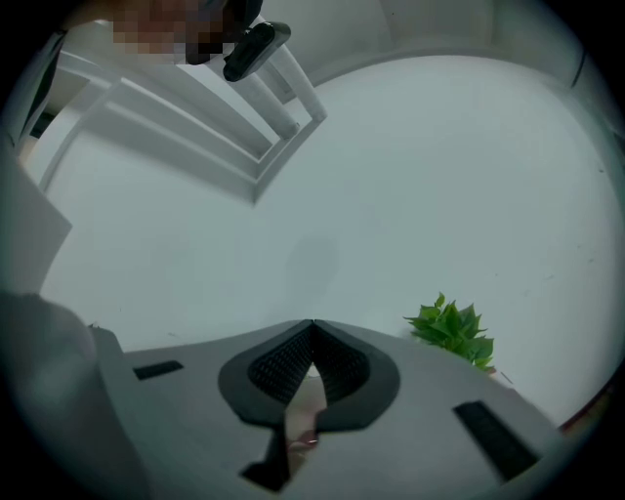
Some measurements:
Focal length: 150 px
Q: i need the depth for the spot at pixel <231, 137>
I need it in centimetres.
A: 67.6 centimetres
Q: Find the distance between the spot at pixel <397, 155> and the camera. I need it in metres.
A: 0.447 metres
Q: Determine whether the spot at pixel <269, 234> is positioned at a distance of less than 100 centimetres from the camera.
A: yes
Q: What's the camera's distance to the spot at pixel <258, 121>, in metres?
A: 0.655 metres
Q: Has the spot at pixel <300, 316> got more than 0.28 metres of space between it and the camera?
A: yes
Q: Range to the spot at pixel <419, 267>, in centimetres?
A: 38.2 centimetres
